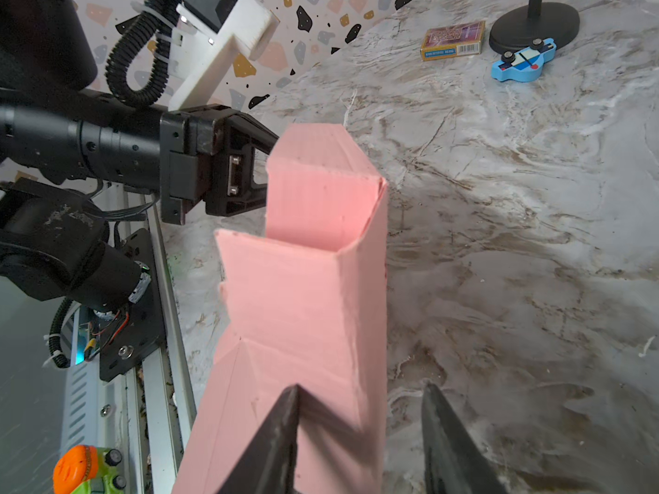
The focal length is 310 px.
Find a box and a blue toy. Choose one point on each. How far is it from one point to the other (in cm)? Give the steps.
Box: pixel (449, 42), depth ≈ 47.6 cm
Blue toy: pixel (521, 65), depth ≈ 39.5 cm
Offset in the image plane ≈ 9.8 cm
Depth offset = 47.6 - 39.5 = 8.1 cm
Total distance = √(offset in the image plane² + depth offset²) = √(9.8² + 8.1²) = 12.7 cm
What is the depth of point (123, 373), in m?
0.33
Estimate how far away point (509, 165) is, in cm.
33.2
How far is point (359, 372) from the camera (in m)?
0.08
